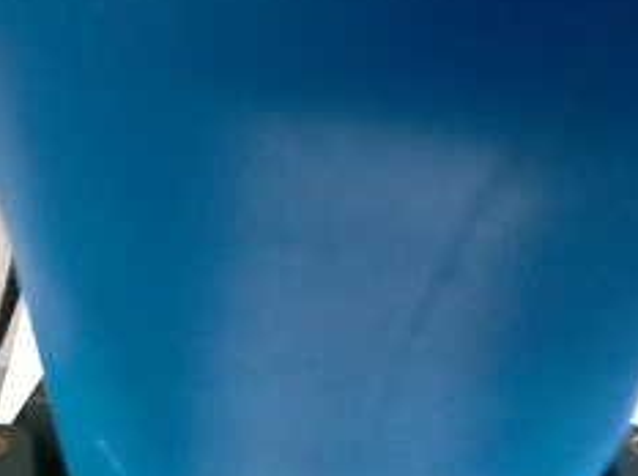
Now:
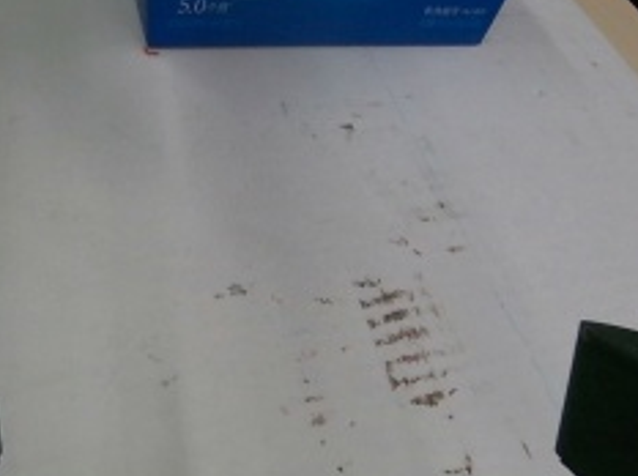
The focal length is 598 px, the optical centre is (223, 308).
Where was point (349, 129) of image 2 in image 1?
hidden
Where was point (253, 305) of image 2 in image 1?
out of view
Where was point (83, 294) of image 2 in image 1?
out of view
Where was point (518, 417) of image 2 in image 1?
out of view
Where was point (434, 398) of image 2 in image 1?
out of view
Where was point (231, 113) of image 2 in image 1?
hidden
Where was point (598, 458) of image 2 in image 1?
on the gripper
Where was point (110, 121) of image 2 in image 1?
hidden
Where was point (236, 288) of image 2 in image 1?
out of view
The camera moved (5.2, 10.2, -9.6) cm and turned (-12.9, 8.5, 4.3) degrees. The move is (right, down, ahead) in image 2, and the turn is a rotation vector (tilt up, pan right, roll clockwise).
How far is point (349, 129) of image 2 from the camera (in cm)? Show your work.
Match in image 1: hidden, so can't triangulate
Depth: about 36.5 cm
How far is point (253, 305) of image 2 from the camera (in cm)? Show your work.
Match in image 1: out of view, so can't triangulate
Depth: about 28.9 cm
